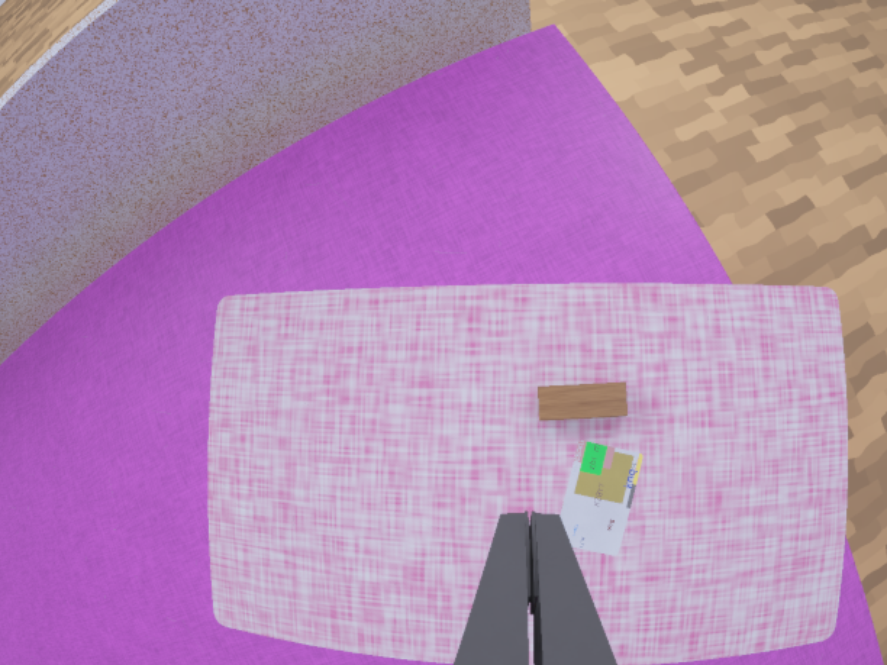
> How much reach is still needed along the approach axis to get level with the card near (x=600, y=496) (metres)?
About 0.168m along the axis.
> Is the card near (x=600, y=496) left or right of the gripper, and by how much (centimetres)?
7.8cm to the right, approximately.
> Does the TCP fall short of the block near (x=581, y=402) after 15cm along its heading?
Yes
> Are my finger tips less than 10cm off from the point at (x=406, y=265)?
No
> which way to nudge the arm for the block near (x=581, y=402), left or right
For the block near (x=581, y=402), it's right.
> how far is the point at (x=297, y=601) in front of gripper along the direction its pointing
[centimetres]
Estimated 10.3cm.
